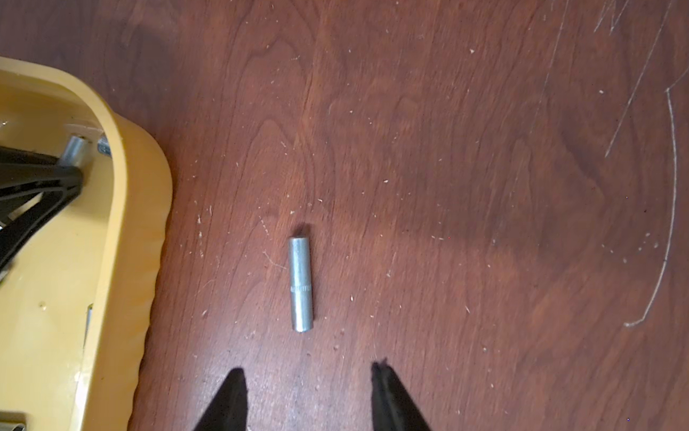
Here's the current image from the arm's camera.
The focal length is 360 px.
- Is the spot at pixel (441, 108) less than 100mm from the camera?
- No
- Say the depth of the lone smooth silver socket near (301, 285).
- 191mm
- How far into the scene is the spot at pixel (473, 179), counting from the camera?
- 197mm
